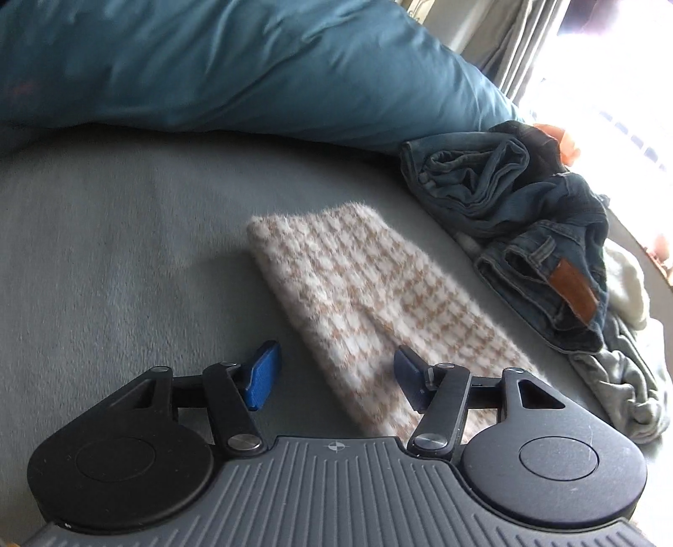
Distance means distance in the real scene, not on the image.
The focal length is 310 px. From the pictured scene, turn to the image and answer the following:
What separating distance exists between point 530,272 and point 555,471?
0.27 m

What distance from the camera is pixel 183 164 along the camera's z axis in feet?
0.71

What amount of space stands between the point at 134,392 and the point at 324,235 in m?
0.13

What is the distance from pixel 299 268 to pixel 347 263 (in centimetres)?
3.0

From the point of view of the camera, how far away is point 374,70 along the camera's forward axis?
0.25m

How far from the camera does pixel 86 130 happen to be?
0.666ft

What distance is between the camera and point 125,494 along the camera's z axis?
37 mm

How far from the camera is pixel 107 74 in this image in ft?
0.52

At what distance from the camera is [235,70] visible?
0.20m

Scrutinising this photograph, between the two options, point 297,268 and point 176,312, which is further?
point 297,268

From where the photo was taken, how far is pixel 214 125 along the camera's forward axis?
0.24 metres

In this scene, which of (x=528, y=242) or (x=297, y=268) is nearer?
(x=297, y=268)

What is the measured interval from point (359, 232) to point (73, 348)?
17.1 centimetres

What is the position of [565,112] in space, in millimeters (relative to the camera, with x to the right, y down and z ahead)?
(1407, -1018, 1370)

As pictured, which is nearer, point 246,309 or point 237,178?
point 246,309

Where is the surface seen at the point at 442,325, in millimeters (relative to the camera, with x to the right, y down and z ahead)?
(65, 30, 189)

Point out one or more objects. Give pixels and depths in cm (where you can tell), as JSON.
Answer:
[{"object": "teal pillow", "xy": [252, 63], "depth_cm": 20.5}, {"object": "grey bed", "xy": [105, 252], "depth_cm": 13.9}, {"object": "pale grey garment", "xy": [622, 378]}, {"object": "pink-and-tan houndstooth sweater", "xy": [358, 303], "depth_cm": 16.5}]

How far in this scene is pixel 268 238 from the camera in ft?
0.54
